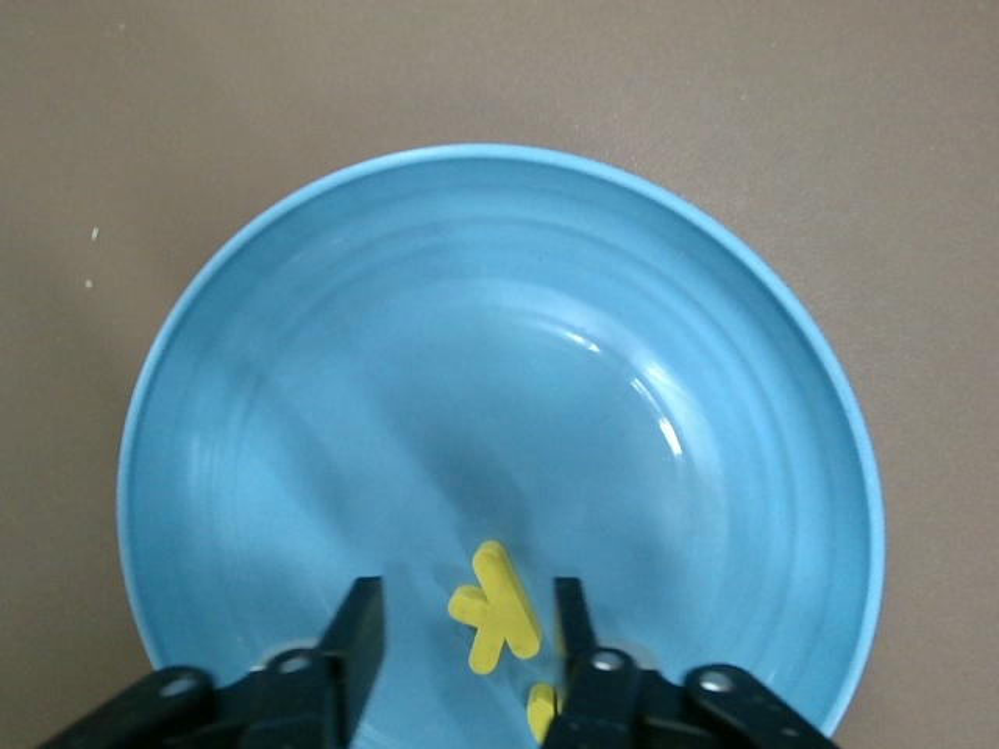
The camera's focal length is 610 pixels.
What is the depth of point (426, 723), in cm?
17.8
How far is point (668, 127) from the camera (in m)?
0.160
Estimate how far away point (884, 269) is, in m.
0.156
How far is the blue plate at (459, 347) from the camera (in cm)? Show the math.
Physical size ~ 18.9 cm
Edge pixels: (124, 447), (870, 447)
Size in pixels = 870 - 124 = 746 px
Depth = focal length * physical size / size in pixels = 610 * 18.9 / 746 = 15.5 cm
